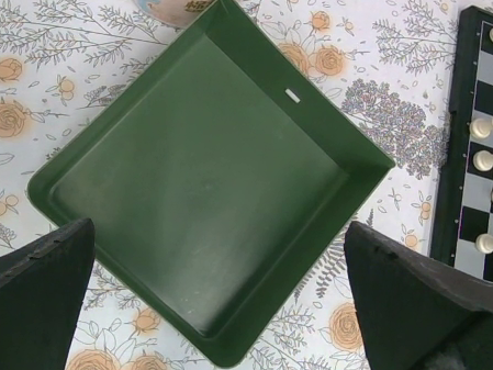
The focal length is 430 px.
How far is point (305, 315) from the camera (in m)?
0.36
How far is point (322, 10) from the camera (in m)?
0.40
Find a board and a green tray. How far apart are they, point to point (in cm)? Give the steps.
Board: at (492, 83), depth ≈ 42.0 cm
Green tray: at (216, 179), depth ≈ 35.4 cm
Gap in the image plane ≈ 28.8 cm
Depth gap = 42.0 - 35.4 = 6.6 cm
Straight-line distance = sqrt(gap in the image plane^2 + depth gap^2) = sqrt(28.8^2 + 6.6^2) = 29.5 cm
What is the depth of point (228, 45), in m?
0.35
